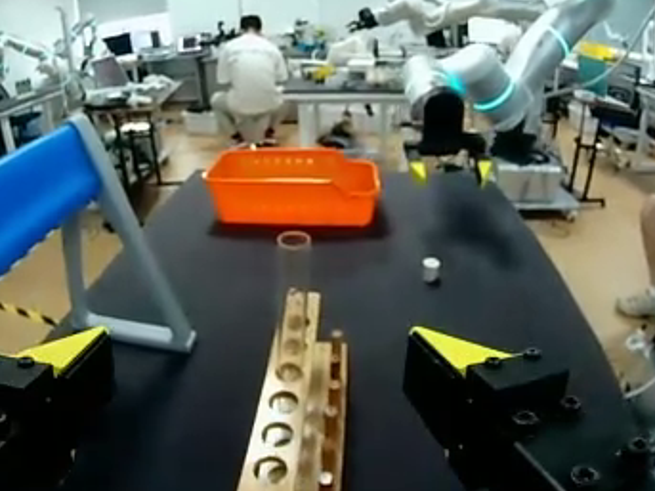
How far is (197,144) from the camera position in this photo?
3.54m

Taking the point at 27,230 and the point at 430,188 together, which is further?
the point at 430,188

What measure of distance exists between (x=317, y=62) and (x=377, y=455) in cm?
243.5

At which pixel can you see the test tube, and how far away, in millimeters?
[293, 276], 466 millimeters

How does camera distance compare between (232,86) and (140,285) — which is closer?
(140,285)

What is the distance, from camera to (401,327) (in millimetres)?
480

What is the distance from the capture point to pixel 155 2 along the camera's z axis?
4.61 m

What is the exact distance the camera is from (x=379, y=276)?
22.41 inches

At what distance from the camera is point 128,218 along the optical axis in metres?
0.35

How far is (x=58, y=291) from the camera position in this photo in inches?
64.88

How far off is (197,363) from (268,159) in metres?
0.46

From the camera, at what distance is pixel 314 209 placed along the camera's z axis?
0.67 meters

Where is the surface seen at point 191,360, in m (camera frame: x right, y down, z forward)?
(-0.146, 0.132, 0.425)

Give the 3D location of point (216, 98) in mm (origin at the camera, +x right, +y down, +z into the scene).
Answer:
(-909, -1224, 3136)

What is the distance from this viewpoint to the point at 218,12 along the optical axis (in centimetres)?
472.3

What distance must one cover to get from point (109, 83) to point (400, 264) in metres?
2.18

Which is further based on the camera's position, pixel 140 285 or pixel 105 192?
pixel 140 285

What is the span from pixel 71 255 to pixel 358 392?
33.8 centimetres

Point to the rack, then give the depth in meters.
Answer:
[289,444], 0.256 meters
